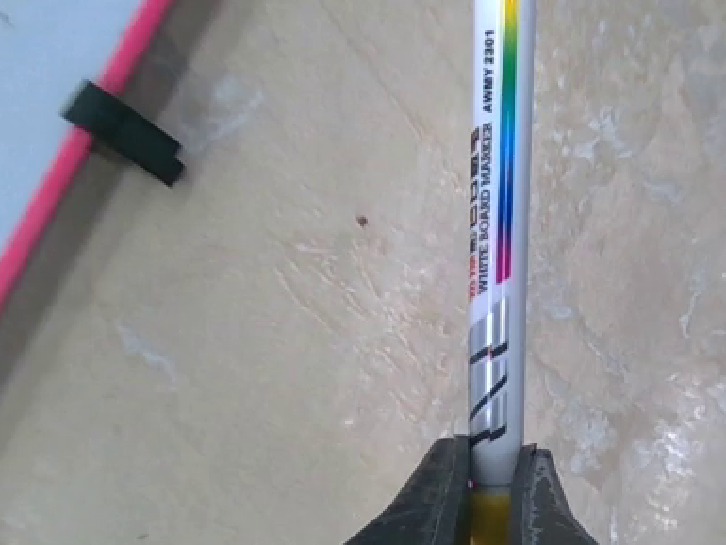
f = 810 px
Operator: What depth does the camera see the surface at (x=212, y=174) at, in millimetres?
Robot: 289 mm.
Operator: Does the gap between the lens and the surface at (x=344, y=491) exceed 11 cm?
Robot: Yes.
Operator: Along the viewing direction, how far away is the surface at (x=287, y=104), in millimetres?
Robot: 289 mm.
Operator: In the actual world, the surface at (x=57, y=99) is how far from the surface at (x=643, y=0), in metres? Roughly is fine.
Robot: 0.19 m.
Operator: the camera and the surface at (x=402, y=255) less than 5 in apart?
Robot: No.
